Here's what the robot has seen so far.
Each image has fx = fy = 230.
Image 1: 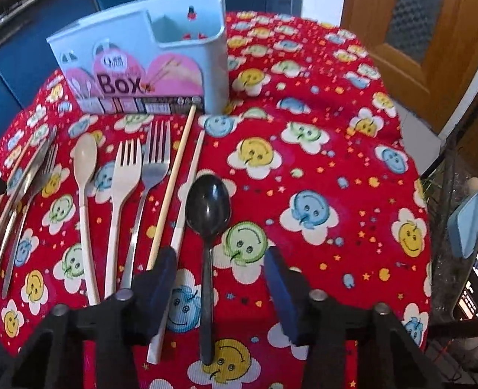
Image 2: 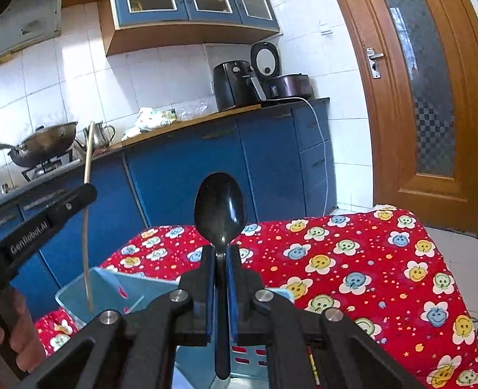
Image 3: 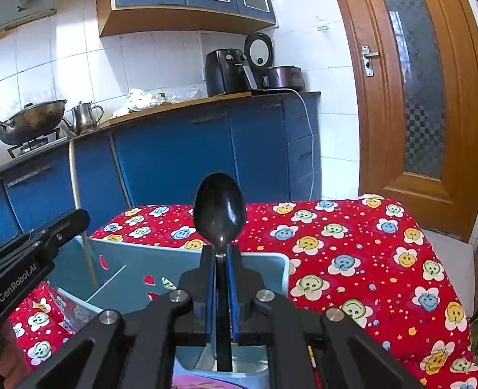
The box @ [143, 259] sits 15.4 centimetres from the camera.
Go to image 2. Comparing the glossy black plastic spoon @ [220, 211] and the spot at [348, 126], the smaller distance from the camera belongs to the glossy black plastic spoon @ [220, 211].
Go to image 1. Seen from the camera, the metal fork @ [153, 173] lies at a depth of 16.6 centimetres.
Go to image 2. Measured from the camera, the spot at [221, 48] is 133.3 centimetres away.
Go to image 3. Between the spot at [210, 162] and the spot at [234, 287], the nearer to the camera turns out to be the spot at [234, 287].
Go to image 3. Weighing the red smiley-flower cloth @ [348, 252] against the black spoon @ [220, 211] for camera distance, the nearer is the black spoon.
